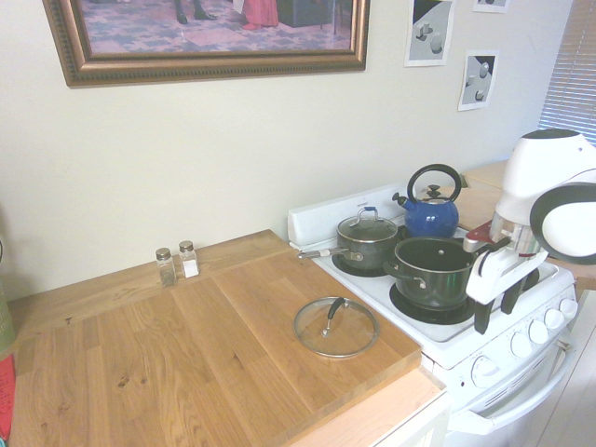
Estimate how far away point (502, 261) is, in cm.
55.7
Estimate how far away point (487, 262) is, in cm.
55.8
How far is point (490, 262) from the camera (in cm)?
56.0
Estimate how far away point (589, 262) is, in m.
0.435
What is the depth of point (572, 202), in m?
0.426
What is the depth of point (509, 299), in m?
0.691
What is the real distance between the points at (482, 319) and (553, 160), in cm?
28.8
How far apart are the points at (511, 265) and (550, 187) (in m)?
0.138
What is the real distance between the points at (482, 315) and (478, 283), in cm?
9.7
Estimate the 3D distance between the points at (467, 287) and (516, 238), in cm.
10.3
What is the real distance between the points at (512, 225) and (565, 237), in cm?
12.8
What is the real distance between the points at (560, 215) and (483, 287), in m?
0.172
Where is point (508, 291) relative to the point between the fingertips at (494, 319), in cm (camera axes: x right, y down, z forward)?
2.9, -5.3, 0.3
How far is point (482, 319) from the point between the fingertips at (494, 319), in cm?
6.1
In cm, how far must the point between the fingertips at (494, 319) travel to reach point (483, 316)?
6.8
